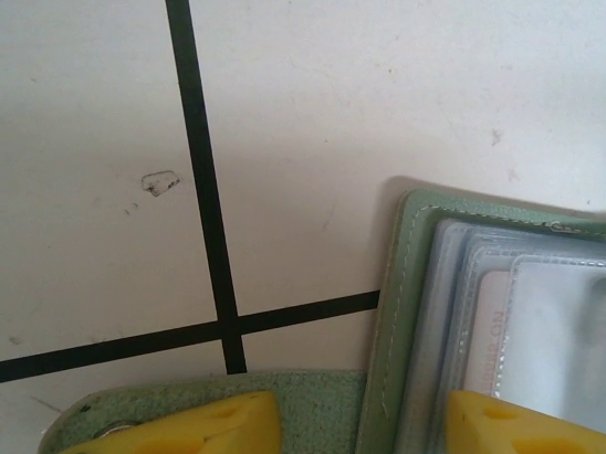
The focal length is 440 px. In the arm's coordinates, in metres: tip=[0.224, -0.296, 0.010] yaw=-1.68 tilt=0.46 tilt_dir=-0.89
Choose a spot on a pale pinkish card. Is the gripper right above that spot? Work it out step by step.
Pale pinkish card: pixel (487, 337)
Where the gripper would land: (356, 408)
Error right in the picture: about 0.027 m
Error up in the picture: about 0.015 m
Picture right, in the arm's axes = (cos(yaw), sin(yaw)) = (cos(-1.68), sin(-1.68)) = (-0.109, -0.994)
Picture up, in the arm's axes = (-sin(yaw), cos(yaw)) = (0.994, -0.109)
Move = error right * picture right + error up * picture up = 0.027 * (-0.109, -0.994) + 0.015 * (0.994, -0.109) = (0.012, -0.028) m
Target = tip + move = (0.224, -0.296) + (0.012, -0.028) = (0.236, -0.324) m
Distance to move = sqrt(0.012^2 + (-0.028)^2) = 0.030 m
Lined up (within 0.02 m)? 0.030 >= 0.02, so no
